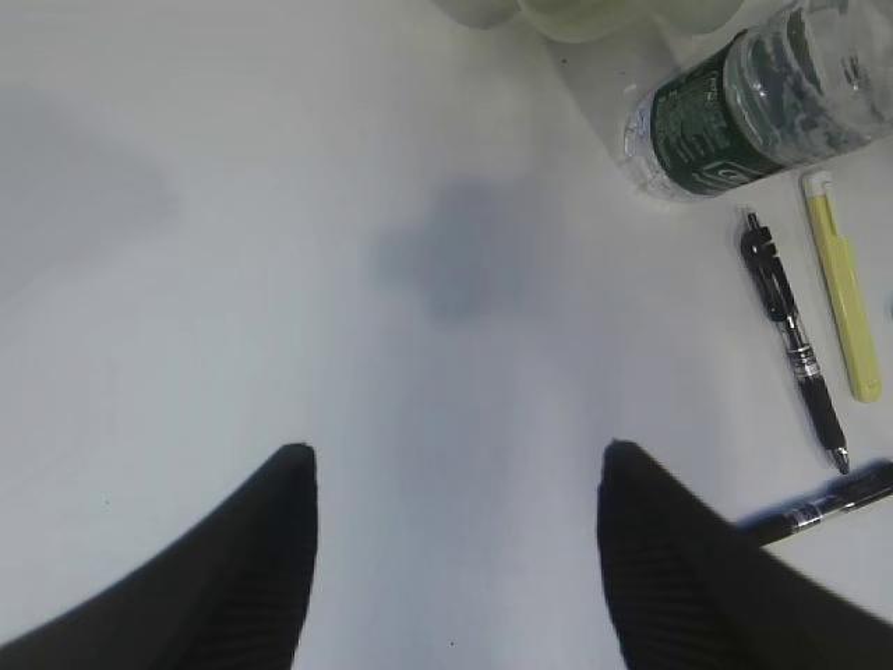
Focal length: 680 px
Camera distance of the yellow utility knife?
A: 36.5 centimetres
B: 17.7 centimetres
A: 36.5 centimetres
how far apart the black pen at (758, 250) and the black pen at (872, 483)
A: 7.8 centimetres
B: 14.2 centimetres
B: 14.2 centimetres
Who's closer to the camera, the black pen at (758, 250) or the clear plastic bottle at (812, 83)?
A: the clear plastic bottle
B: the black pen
A: the clear plastic bottle
